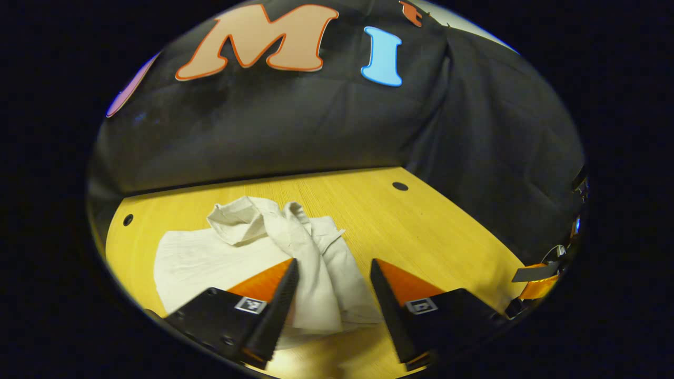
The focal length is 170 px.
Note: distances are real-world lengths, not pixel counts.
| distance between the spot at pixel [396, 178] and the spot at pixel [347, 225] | 34.2 centimetres |
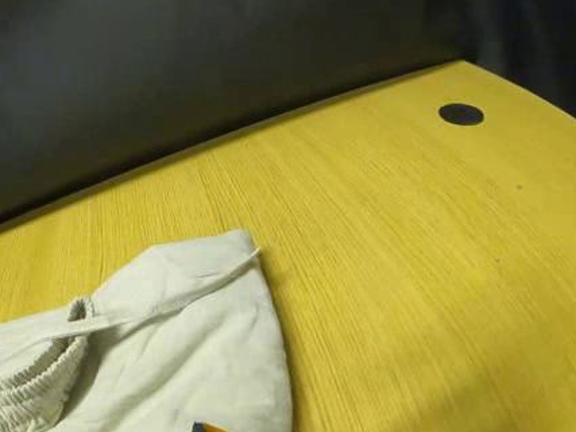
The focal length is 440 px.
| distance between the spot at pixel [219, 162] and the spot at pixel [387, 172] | 20.1 centimetres |
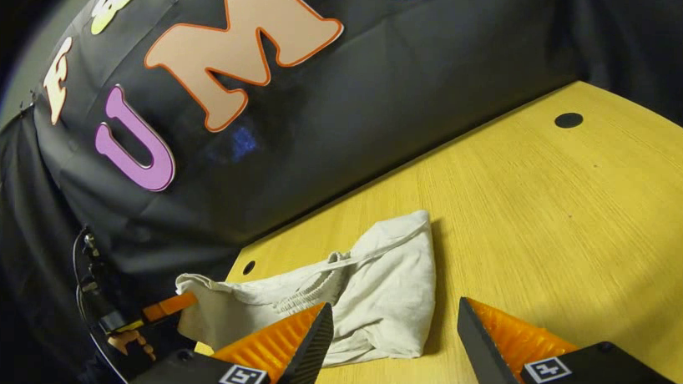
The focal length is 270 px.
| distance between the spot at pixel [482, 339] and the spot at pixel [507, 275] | 19.1 centimetres |
